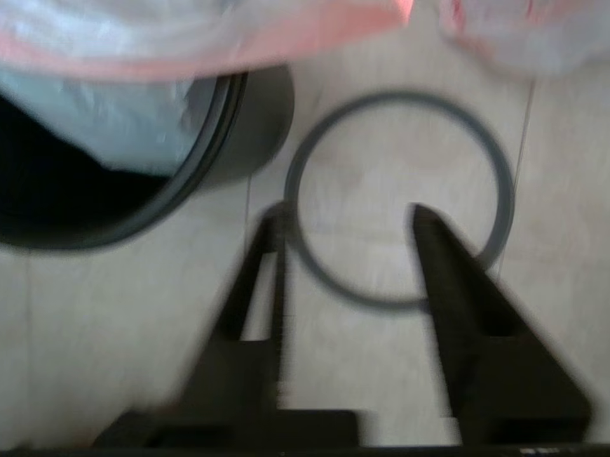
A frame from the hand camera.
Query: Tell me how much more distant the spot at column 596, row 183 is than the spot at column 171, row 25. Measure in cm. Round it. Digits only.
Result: 21
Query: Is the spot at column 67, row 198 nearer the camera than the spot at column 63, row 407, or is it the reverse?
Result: spot at column 67, row 198
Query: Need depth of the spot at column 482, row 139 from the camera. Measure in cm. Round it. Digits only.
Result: 42
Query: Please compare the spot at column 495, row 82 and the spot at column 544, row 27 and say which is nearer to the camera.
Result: spot at column 544, row 27
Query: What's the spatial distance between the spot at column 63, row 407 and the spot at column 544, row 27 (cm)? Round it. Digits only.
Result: 72
